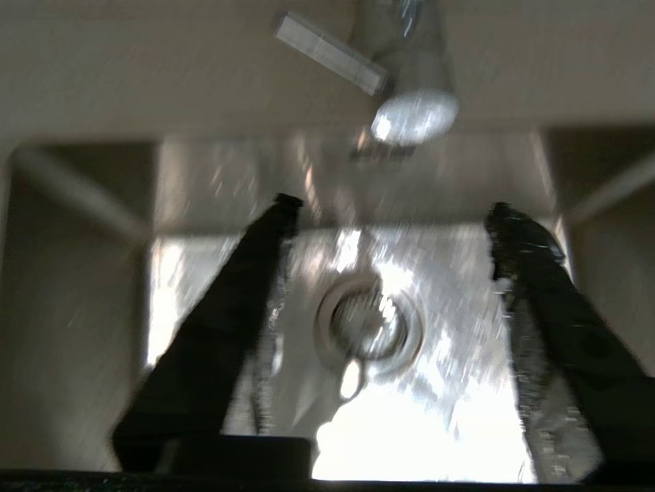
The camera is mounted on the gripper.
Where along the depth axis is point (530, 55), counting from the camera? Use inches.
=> 12.0 inches
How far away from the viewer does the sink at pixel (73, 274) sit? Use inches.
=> 14.5 inches
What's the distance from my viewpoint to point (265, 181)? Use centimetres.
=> 34.6 centimetres
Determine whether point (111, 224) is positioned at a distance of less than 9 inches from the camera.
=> no
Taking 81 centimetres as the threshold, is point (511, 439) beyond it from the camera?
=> no
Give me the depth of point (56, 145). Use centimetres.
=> 29.0 centimetres
